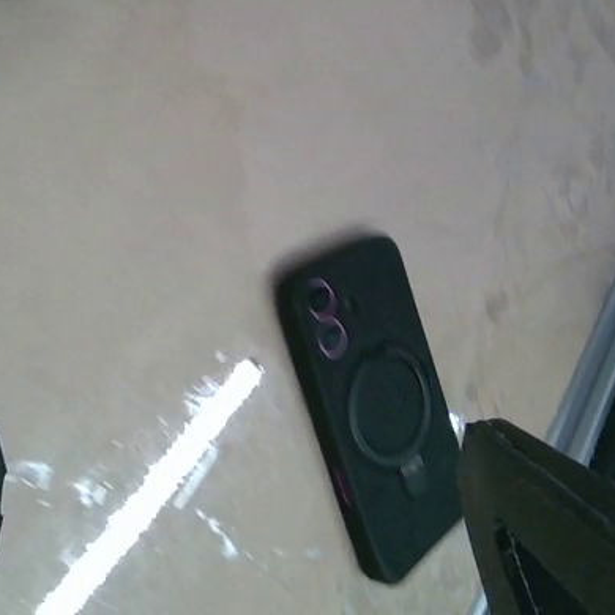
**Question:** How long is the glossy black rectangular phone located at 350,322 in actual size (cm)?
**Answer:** The real-world length of the glossy black rectangular phone located at 350,322 comes to approximately 14.9 cm.

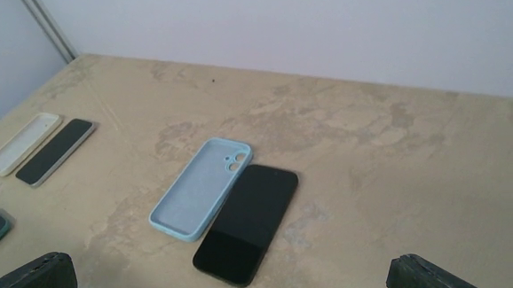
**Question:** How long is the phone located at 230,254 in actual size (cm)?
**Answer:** The real-world length of the phone located at 230,254 comes to approximately 14.5 cm.

